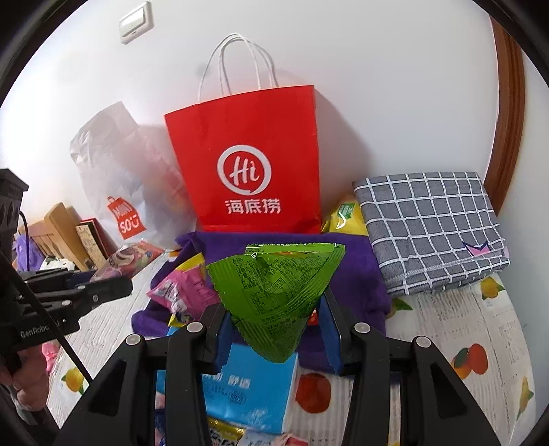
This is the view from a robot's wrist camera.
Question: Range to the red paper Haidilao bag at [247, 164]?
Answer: 11.7 in

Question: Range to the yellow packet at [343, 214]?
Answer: 14.3 in

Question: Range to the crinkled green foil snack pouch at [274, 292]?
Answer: 3.7 in

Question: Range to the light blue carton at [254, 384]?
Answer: 6.2 in

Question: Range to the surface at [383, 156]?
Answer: 14.3 in

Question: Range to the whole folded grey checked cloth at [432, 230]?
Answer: 12.1 in

